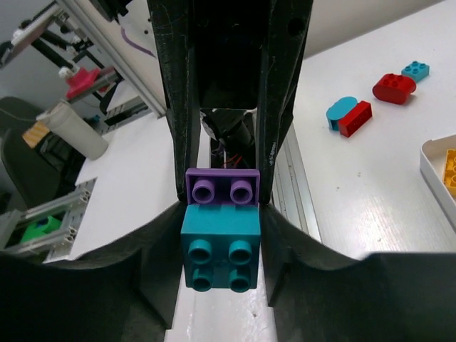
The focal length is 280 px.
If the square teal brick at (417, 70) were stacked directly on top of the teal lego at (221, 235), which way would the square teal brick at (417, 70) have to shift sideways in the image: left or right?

Left.

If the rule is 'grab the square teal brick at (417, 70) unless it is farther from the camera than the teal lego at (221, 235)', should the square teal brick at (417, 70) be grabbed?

No.

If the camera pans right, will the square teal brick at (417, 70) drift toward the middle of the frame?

Yes.

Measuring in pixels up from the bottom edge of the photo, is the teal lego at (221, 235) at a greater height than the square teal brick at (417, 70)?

No.

